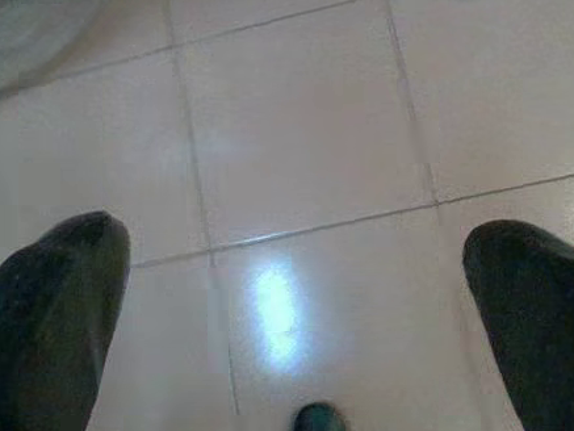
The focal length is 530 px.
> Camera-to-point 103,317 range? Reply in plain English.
Close to 87 millimetres.
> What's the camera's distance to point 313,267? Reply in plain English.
Looks like 678 millimetres.
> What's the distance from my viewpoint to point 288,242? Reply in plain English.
Point 288,242 sits about 687 millimetres away.
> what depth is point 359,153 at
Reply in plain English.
That's 698 millimetres.
